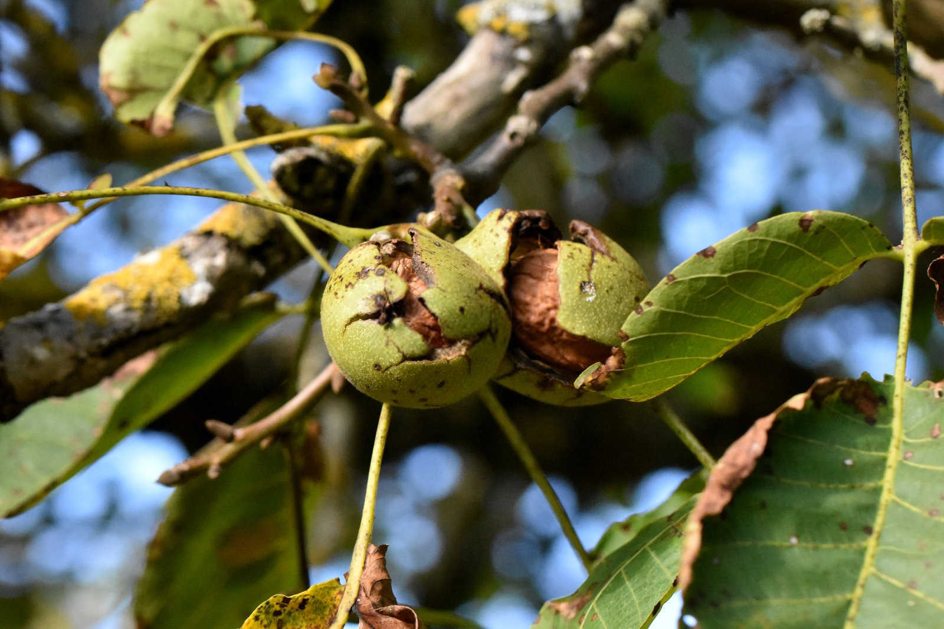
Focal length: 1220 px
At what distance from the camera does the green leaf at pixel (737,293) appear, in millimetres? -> 261 millimetres.
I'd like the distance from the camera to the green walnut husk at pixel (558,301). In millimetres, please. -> 287 millimetres.
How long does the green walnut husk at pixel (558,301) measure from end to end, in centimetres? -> 4.8 centimetres.
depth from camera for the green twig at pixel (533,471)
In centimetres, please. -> 33.1 centimetres.
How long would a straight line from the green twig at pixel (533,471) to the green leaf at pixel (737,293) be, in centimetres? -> 9.4 centimetres.
